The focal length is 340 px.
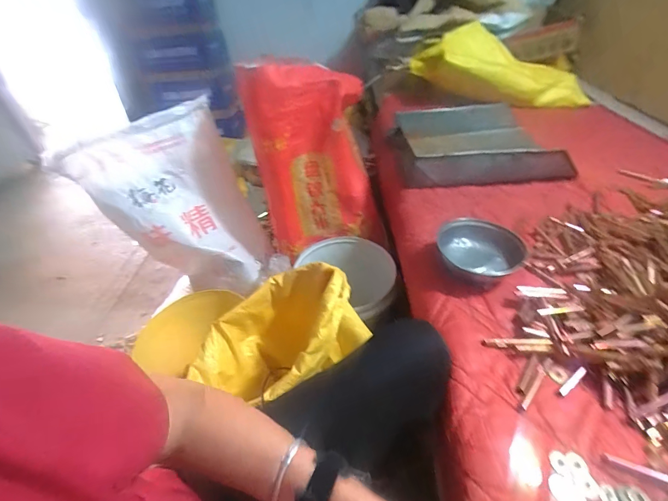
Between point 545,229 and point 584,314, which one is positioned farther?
point 545,229

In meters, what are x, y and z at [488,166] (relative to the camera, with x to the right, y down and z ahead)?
(0.348, -0.189, 0.760)

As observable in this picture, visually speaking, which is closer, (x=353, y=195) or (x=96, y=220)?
(x=353, y=195)

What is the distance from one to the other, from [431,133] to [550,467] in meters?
0.901

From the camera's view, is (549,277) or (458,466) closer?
(458,466)

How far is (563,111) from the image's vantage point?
1.126 metres

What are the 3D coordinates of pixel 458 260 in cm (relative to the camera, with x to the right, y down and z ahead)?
(21.7, 1.8, 58.9)

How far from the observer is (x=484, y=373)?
44.5cm

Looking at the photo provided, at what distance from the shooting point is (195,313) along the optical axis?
2.916 ft

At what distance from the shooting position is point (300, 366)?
53.0cm

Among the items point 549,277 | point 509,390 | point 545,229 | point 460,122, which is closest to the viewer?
point 509,390

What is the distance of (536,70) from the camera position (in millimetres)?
1136

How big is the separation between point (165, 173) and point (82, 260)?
3.578 feet

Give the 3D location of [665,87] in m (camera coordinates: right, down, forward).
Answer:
(1.161, -0.571, 1.181)

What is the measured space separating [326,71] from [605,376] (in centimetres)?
73.9

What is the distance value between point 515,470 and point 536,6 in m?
1.786

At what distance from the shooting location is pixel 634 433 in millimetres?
390

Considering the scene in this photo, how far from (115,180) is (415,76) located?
46.13 inches

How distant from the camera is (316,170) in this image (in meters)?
0.833

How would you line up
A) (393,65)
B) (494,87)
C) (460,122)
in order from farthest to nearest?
(393,65)
(494,87)
(460,122)

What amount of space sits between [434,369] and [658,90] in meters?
1.463

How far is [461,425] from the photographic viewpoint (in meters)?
0.401

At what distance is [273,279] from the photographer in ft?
2.229
